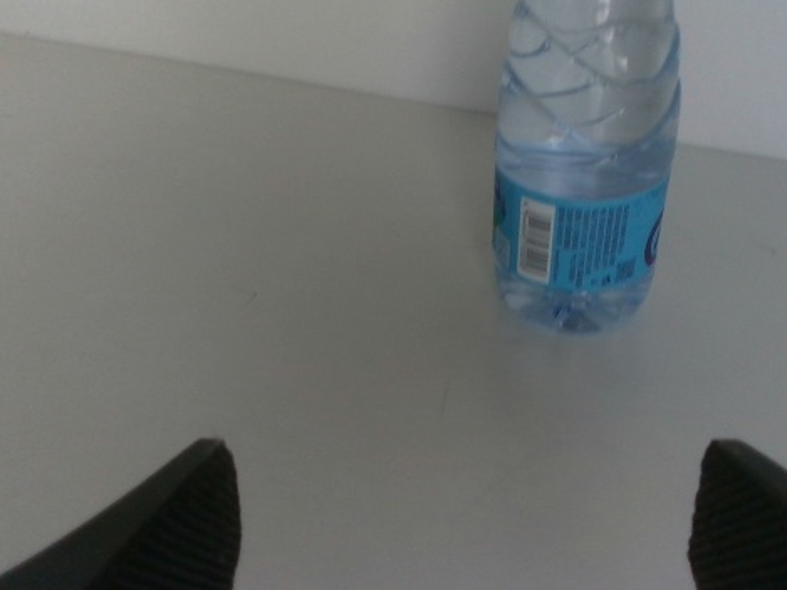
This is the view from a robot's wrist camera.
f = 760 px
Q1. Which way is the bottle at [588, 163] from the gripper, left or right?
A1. Pretty sure it's right.

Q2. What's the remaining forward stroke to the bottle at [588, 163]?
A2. The bottle at [588, 163]: 174 millimeters.

